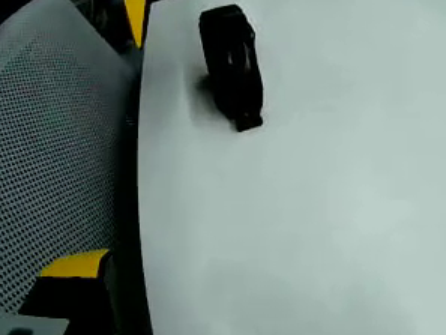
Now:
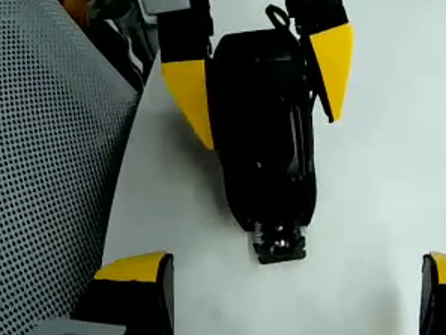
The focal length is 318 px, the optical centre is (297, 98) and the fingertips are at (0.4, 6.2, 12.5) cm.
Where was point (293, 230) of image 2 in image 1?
[254, 115]
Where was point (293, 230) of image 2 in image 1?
[254, 115]
